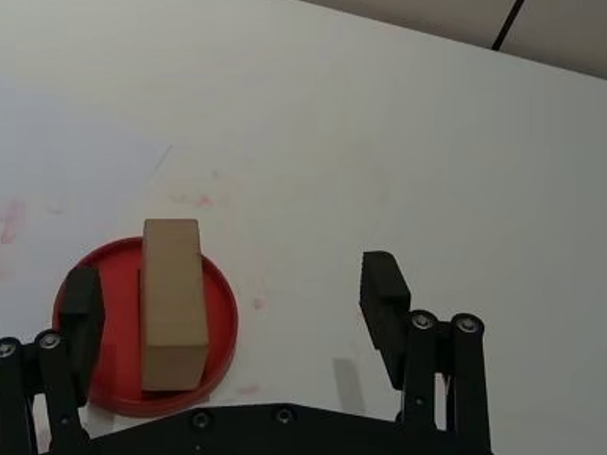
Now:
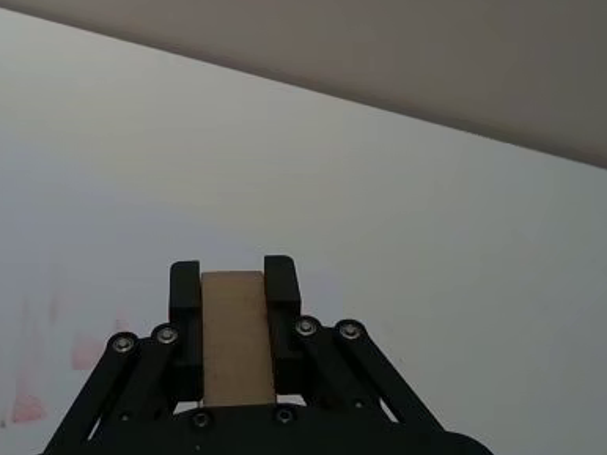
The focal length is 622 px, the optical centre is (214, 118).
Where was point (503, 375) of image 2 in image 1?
[315, 210]
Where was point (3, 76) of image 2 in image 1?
out of view
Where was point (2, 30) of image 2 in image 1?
out of view
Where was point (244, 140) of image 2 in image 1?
[85, 9]
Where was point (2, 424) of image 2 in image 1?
out of view
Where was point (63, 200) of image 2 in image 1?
out of view
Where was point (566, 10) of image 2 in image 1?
out of view
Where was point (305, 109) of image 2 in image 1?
out of view
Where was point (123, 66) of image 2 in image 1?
out of view
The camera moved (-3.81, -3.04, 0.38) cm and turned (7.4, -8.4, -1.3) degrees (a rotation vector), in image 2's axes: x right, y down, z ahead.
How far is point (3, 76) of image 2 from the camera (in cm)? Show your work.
In image 1: out of view, so can't triangulate
Depth by eye ≈ 41.1 cm
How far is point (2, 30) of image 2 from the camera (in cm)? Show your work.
In image 1: out of view, so can't triangulate
Depth by eye ≈ 45.6 cm
